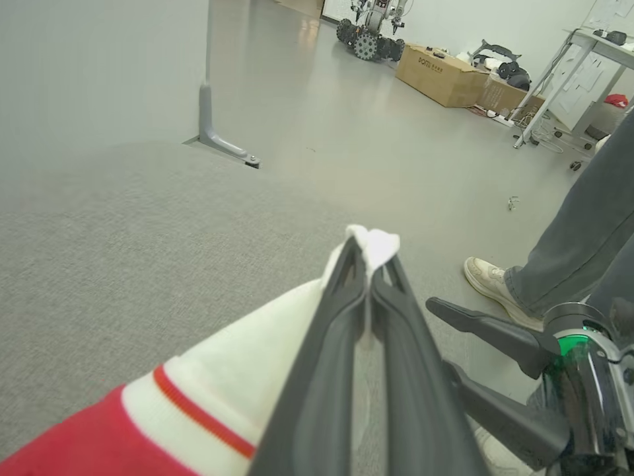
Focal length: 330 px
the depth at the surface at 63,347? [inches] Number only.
9.0
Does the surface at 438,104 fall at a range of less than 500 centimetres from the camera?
yes
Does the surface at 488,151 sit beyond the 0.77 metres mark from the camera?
yes
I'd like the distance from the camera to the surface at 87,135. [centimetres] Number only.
70.7
